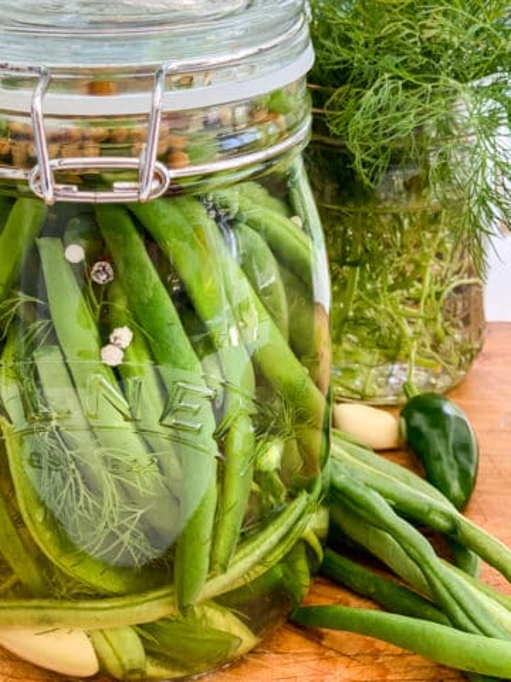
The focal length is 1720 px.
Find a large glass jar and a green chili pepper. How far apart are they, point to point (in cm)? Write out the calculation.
Large glass jar: at (398, 272), depth ≈ 64.7 cm
Green chili pepper: at (442, 444), depth ≈ 60.7 cm
Offset across the image ≈ 6.3 cm
Depth offset = 64.7 − 60.7 = 4.0 cm
Total distance = √(offset across the image² + depth offset²) = √(6.3² + 4.0²) = 7.5 cm
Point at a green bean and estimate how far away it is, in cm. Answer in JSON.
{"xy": [179, 392], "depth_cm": 49.1}
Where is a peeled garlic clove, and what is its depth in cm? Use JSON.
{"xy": [368, 425], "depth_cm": 63.3}
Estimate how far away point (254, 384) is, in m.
0.50
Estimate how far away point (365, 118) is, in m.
0.59
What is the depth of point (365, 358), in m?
0.66
